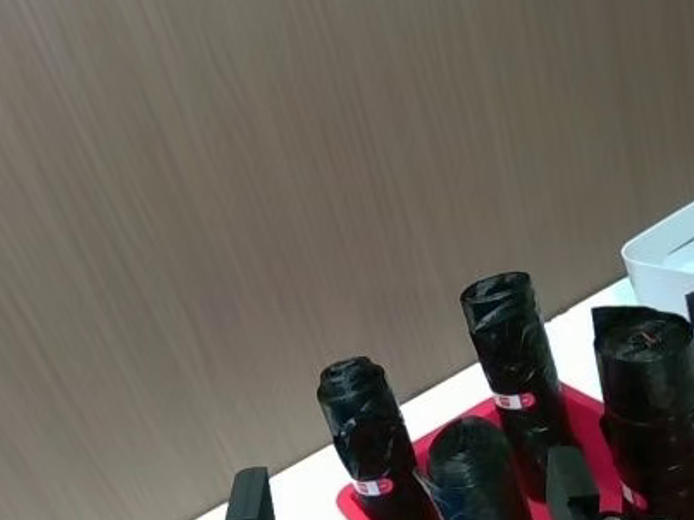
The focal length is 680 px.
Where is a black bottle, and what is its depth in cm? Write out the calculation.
Location: (362, 412)
Opposite edges: (355, 487), (415, 465)
Apparent size = sqrt((415 - 355)**2 + (487 - 465)**2) = 64 px
Physical size ~ 3.8 cm
Distance = focal length * physical size / apparent size = 680 * 3.8 / 64 = 40.4 cm
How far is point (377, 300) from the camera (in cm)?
62.1
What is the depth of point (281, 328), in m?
0.584
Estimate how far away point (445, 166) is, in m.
0.627
